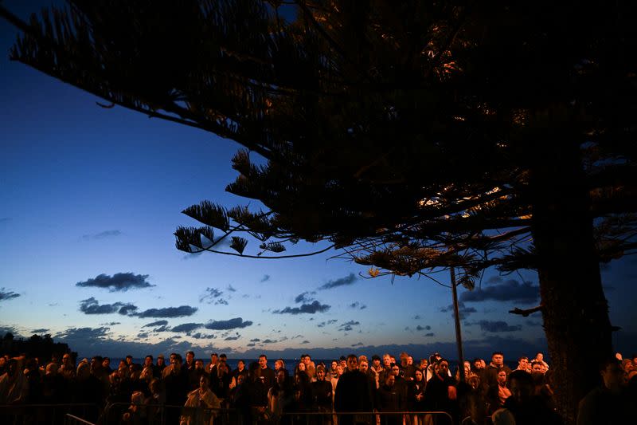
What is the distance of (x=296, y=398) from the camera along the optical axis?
22.1 ft

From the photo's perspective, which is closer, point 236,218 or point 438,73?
point 438,73

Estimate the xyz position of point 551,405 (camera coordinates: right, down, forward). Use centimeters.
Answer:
(325, 269, 581)

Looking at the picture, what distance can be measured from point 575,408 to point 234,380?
5.67m

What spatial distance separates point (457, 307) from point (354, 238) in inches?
189

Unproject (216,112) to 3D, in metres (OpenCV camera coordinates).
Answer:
(-0.75, -0.74, 3.06)

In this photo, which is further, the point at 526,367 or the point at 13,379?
the point at 526,367

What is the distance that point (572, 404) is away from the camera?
3.67 meters

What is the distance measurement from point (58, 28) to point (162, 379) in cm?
598

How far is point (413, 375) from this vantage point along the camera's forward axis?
8164 mm

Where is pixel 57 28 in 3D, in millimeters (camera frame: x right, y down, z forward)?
(-1370, -966, 2189)

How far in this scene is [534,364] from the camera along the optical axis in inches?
316

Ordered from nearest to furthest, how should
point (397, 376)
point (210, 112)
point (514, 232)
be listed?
point (210, 112), point (514, 232), point (397, 376)

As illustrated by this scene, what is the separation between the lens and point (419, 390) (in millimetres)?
7691

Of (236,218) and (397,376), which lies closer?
(236,218)

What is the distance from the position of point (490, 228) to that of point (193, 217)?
134 inches

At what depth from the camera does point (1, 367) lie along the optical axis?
8.12 meters

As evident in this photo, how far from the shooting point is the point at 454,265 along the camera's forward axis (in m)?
5.26

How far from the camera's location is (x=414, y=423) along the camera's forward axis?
6.62 meters

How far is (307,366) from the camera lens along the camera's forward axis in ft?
26.2

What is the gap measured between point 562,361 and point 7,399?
7390 mm

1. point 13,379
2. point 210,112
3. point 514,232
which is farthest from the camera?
point 13,379

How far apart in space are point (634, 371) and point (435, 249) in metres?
4.39
